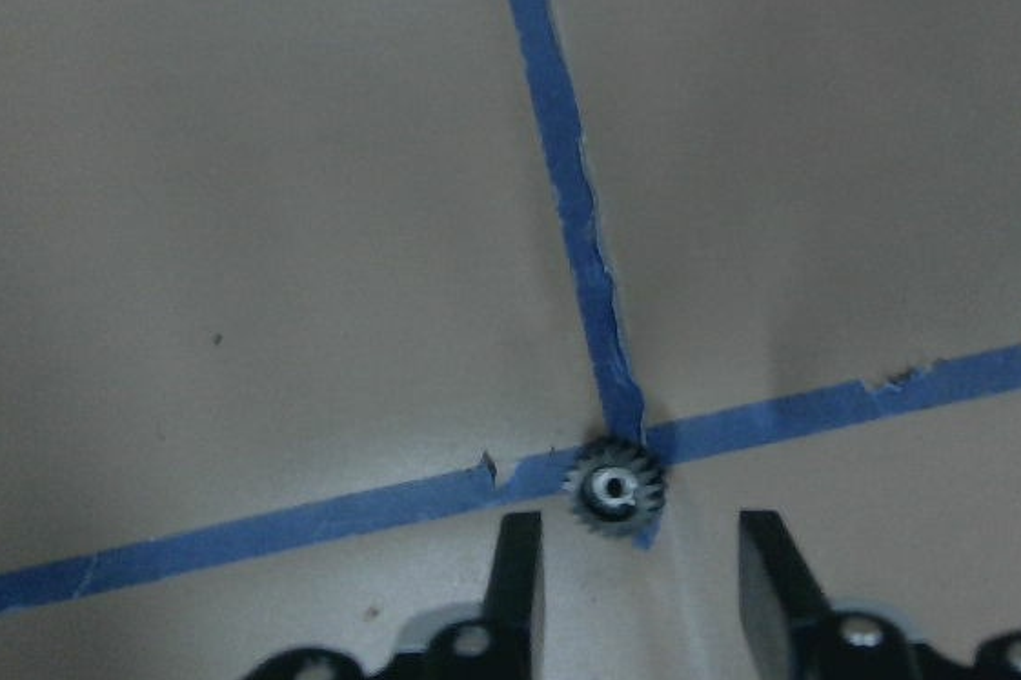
The bearing gear width? Measure in cm.

2.3

